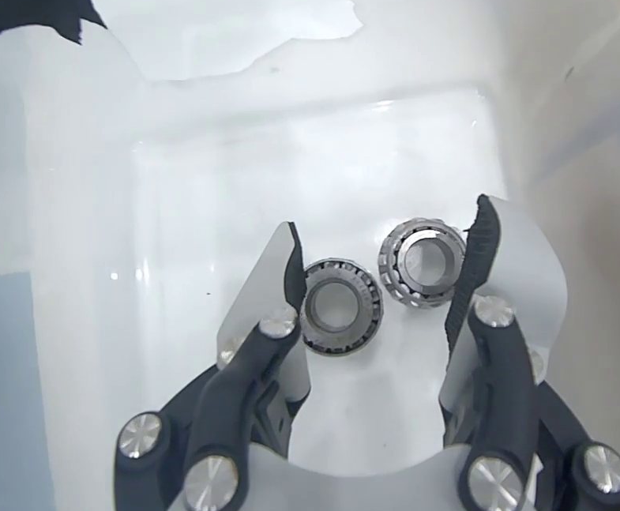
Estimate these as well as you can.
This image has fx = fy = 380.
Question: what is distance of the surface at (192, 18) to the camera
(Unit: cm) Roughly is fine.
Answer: ~12 centimetres

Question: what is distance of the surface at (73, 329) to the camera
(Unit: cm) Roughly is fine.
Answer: ~19 centimetres

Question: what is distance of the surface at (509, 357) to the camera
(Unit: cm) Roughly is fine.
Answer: ~7 centimetres

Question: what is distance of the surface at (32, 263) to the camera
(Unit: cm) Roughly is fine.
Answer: ~19 centimetres

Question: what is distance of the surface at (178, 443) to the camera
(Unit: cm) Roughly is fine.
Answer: ~8 centimetres

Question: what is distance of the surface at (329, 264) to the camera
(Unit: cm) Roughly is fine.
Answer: ~15 centimetres

